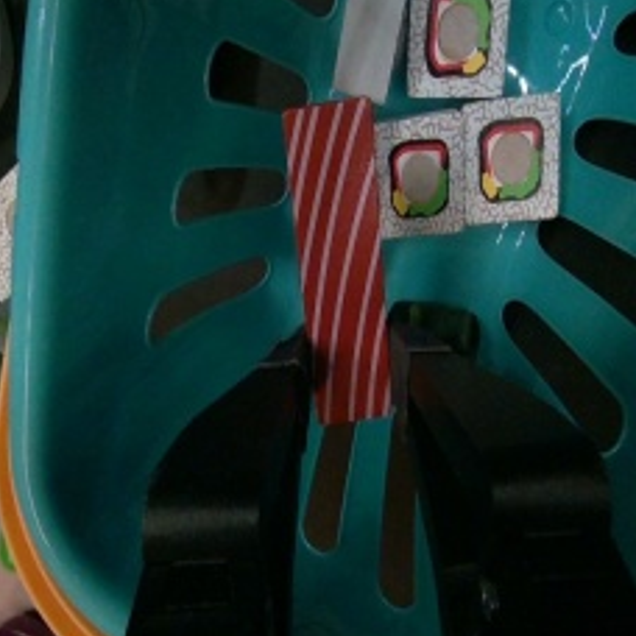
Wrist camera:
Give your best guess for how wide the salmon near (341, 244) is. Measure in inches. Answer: About 0.9 in across.
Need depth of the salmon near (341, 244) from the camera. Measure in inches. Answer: 5.0 in or so.
